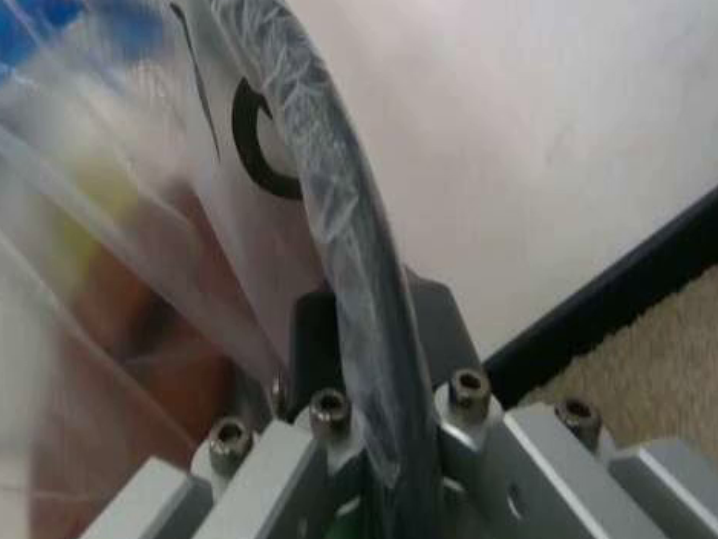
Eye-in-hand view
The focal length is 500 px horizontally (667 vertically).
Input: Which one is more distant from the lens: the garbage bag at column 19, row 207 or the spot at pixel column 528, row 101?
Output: spot at pixel column 528, row 101
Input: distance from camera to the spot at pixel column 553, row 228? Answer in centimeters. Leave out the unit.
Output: 45.6
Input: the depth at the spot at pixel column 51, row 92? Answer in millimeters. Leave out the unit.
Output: 153
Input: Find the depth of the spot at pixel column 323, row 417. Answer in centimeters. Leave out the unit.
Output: 9.0
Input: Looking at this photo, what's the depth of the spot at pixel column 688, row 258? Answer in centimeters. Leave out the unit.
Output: 47.0
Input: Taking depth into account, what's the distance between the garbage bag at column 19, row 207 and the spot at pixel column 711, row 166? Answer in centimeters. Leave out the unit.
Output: 51.0
